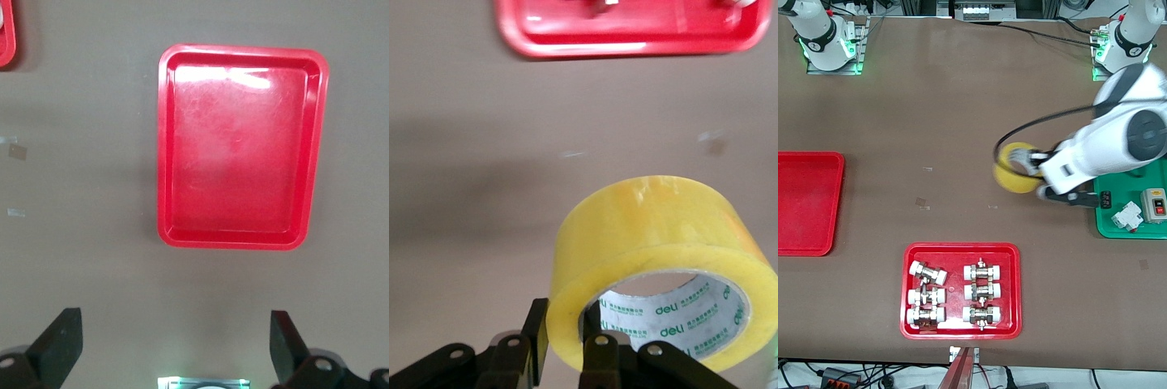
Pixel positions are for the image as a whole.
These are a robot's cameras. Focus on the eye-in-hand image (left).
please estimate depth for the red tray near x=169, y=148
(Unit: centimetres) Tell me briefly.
In camera coordinates, the red tray near x=169, y=148 has a depth of 53.9 centimetres.
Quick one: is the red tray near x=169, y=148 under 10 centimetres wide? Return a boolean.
false
